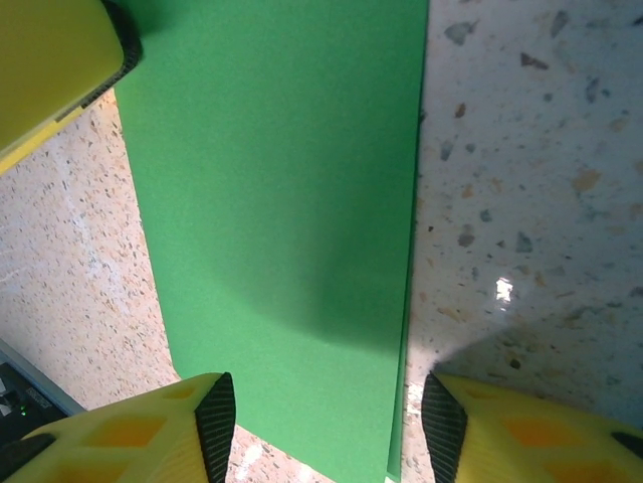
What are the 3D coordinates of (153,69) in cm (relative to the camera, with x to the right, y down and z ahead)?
(-4.6, -4.7, 10.5)

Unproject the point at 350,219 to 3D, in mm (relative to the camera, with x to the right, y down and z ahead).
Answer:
(6, -6, 87)

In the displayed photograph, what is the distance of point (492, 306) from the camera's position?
75 mm

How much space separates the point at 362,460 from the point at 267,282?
0.062 meters

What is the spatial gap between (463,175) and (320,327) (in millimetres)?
57

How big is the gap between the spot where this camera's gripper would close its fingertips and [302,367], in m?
0.026

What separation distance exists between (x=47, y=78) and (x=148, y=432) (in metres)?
0.068

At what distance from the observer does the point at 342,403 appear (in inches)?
4.47

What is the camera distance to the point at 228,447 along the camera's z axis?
9.0 centimetres

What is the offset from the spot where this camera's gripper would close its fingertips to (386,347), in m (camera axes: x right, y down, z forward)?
(0.014, -0.010, 0.002)

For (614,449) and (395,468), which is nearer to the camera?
(614,449)

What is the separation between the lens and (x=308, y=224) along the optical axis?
95 mm

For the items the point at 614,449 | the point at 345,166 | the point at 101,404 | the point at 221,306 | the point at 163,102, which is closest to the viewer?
the point at 614,449

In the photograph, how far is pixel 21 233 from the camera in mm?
226

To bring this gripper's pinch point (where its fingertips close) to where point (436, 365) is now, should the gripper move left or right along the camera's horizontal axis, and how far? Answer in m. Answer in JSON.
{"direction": "right", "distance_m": 0.024}

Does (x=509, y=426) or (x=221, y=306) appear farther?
(x=221, y=306)

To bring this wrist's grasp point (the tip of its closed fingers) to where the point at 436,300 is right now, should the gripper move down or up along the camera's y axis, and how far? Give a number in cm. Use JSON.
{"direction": "up", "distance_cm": 2.3}

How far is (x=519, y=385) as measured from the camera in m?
0.078

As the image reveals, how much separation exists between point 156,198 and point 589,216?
0.118 metres

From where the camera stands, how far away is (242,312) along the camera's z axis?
125 mm

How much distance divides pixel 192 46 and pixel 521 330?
96 mm

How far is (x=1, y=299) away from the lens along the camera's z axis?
325 millimetres

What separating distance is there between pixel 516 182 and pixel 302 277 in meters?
0.056

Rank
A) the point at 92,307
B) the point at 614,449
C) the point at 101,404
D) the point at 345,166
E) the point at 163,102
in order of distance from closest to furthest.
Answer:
the point at 614,449 → the point at 345,166 → the point at 163,102 → the point at 92,307 → the point at 101,404

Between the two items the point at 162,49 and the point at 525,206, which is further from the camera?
the point at 162,49

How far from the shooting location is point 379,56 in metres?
0.069

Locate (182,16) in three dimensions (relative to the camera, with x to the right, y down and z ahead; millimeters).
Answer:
(-33, -54, 92)
